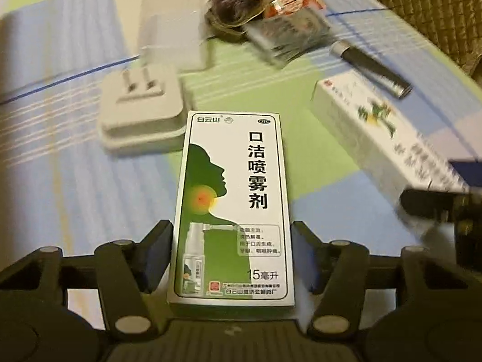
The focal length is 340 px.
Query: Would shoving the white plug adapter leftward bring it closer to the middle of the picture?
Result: No
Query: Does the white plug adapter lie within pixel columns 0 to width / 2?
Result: Yes
